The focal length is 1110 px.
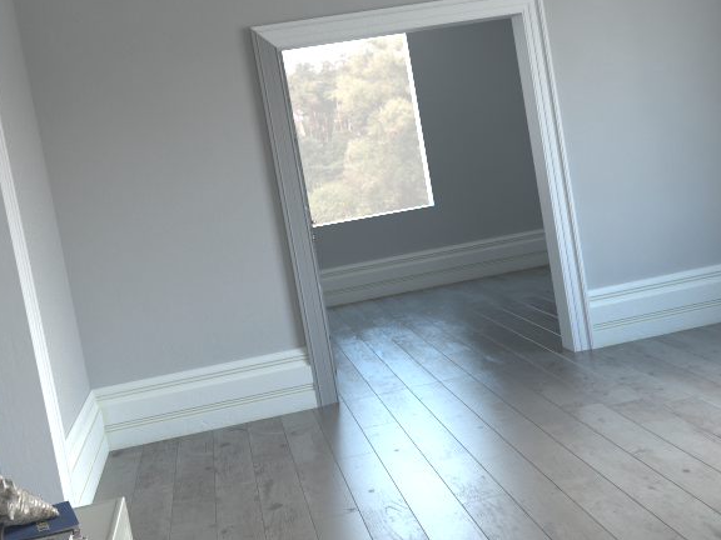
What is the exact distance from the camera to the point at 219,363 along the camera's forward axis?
6417 millimetres

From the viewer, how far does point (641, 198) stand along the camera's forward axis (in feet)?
21.9

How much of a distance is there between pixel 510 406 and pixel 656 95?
7.42ft

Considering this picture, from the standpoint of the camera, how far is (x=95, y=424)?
19.6ft

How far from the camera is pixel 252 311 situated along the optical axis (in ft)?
21.1

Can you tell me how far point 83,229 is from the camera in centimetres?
625

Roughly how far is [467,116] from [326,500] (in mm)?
6445

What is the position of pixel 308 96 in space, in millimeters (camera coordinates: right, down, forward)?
(-589, -1981, 12700)

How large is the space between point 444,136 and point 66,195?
5051mm

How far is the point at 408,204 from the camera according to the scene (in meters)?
13.0

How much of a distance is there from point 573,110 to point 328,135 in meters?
6.43

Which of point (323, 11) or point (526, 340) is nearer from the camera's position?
point (323, 11)

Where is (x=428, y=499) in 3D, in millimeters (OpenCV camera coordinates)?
(277, 926, 4499)

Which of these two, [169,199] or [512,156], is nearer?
[169,199]

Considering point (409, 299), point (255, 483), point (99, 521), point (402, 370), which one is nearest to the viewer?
point (99, 521)

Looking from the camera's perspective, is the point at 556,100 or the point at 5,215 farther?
the point at 556,100

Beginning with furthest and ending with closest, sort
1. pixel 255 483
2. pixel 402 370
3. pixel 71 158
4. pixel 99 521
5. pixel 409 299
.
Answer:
pixel 409 299 > pixel 402 370 > pixel 71 158 > pixel 255 483 > pixel 99 521

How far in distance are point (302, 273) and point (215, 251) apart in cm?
50

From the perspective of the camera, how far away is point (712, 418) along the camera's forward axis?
4.86m

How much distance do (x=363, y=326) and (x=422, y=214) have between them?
1953 millimetres

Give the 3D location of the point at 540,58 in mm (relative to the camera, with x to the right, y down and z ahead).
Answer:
(1065, -1260, 6497)

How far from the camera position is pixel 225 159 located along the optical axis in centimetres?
632

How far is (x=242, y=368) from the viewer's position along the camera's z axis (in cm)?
642
